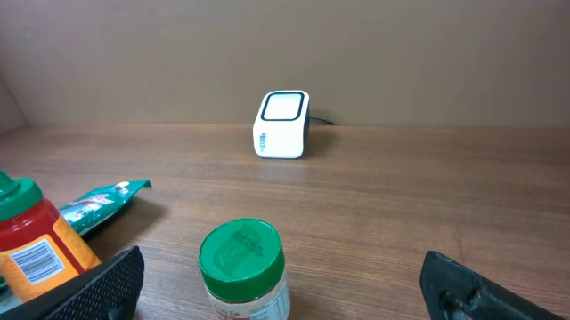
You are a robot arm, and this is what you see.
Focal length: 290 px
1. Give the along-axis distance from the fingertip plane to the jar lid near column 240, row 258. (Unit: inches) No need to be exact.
~4 inches
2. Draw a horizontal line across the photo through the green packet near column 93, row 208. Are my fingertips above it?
no
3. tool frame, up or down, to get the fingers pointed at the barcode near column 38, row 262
down
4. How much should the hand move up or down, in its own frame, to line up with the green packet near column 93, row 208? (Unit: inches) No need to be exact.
down: 5 inches
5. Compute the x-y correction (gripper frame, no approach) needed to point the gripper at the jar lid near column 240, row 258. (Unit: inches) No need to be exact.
left: 1 inch, then down: 3 inches
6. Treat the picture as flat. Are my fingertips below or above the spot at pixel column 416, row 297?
above
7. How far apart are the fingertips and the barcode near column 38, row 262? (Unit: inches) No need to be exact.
~10 inches
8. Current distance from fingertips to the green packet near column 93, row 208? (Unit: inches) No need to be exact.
~14 inches
